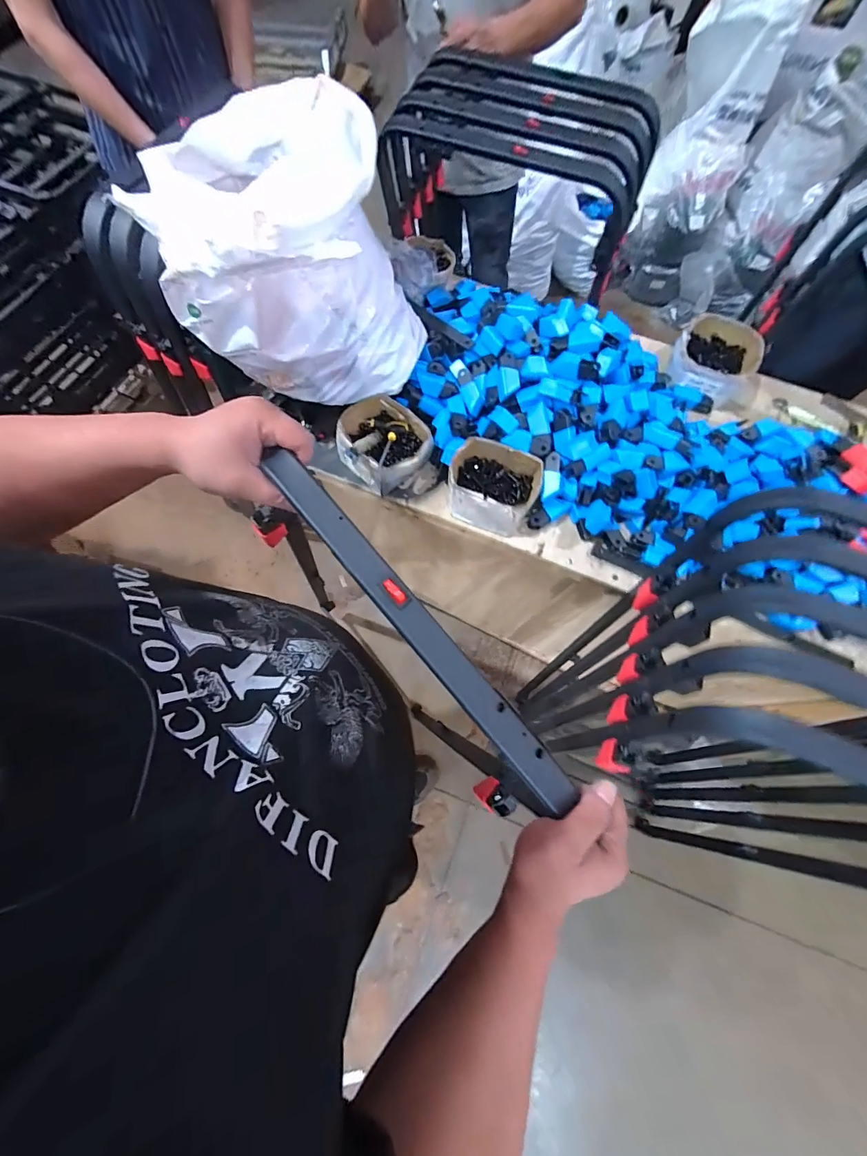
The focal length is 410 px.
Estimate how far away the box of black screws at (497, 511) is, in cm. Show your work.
Opposite edges: (448, 465), (537, 497)
True span across the line of sight: about 17.2 cm
Span in pixels = sqrt((537 - 448)^2 + (497 - 465)^2) = 95 px
Distance = focal length * true span / span in pixels = 410 * 17.2 / 95 = 74.2 cm
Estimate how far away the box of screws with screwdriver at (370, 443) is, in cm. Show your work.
Opposite edges: (336, 446), (433, 446)
True span across the line of sight: about 18.0 cm
Span in pixels = 433 - 336 = 97 px
Distance = focal length * true span / span in pixels = 410 * 18.0 / 97 = 76.1 cm
